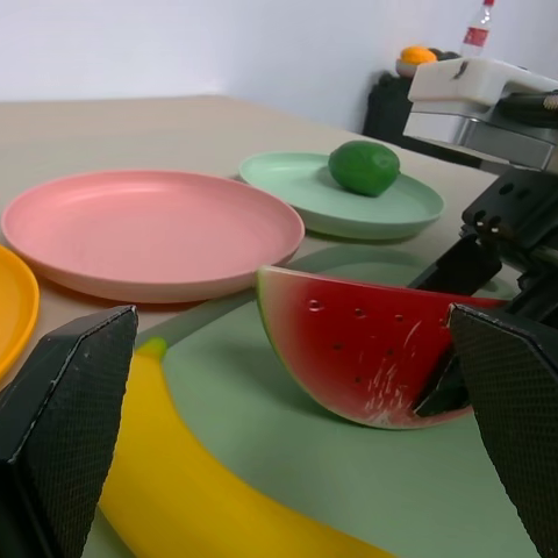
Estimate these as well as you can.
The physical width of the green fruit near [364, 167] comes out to 0.07 m.
